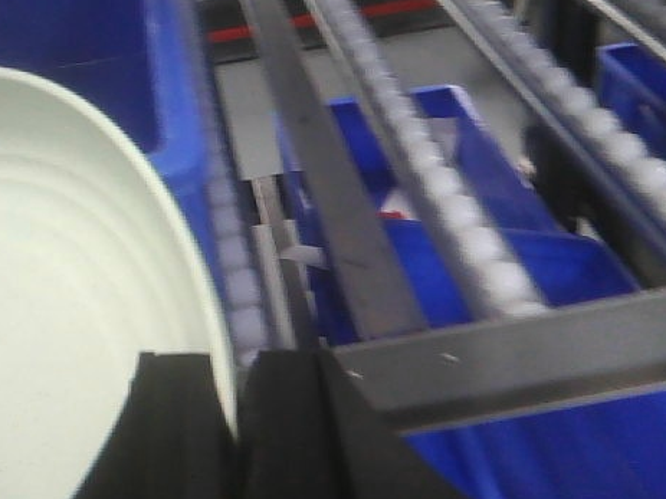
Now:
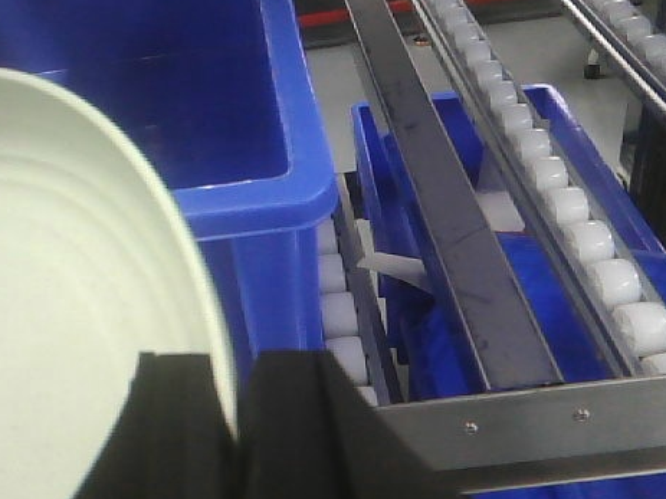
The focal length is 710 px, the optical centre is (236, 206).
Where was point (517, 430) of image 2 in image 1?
[393, 377]
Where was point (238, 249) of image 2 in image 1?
hidden
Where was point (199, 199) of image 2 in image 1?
hidden
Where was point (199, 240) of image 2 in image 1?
hidden
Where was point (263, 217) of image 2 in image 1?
hidden
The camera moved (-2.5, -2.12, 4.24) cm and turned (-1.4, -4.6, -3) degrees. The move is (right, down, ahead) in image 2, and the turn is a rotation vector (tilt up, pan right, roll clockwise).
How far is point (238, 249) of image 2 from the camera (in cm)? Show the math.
In image 1: hidden, so can't triangulate
Estimated depth ≈ 28.9 cm
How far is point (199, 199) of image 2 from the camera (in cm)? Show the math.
In image 1: hidden, so can't triangulate
Estimated depth ≈ 27.6 cm
